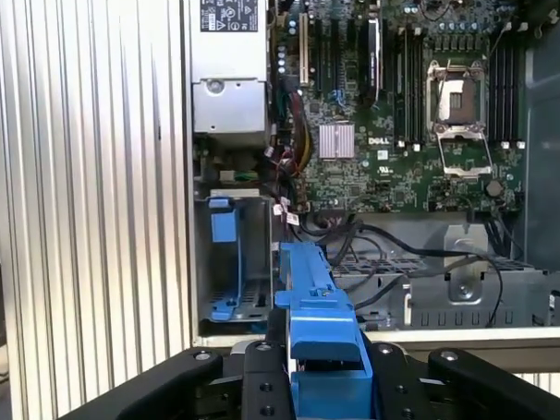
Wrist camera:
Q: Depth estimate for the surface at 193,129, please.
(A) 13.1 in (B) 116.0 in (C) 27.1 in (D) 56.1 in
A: A
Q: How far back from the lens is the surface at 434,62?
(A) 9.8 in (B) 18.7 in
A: B
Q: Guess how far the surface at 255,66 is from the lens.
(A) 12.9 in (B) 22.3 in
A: A
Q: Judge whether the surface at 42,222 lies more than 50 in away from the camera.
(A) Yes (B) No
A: B
